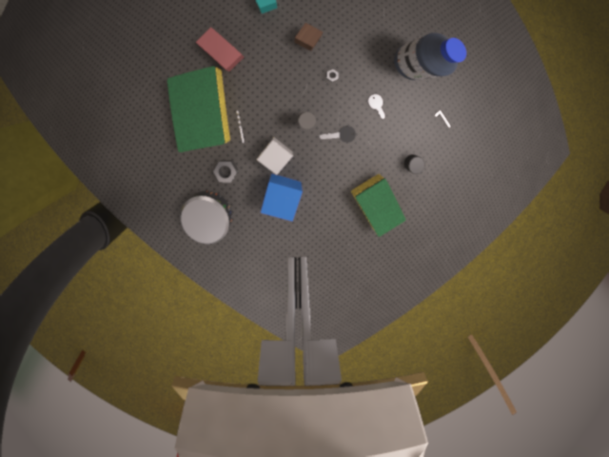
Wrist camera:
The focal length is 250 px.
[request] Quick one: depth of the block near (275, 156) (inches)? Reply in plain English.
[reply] The range from the camera to the block near (275, 156) is 13.5 inches.
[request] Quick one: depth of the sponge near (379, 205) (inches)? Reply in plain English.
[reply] The range from the camera to the sponge near (379, 205) is 15.2 inches.
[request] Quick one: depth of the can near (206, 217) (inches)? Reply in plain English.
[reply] The range from the camera to the can near (206, 217) is 14.9 inches.
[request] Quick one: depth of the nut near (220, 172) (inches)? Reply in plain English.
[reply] The range from the camera to the nut near (220, 172) is 14.7 inches.
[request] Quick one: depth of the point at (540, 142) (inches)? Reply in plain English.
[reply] The range from the camera to the point at (540, 142) is 14.6 inches.
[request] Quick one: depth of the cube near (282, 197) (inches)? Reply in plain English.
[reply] The range from the camera to the cube near (282, 197) is 14.0 inches.
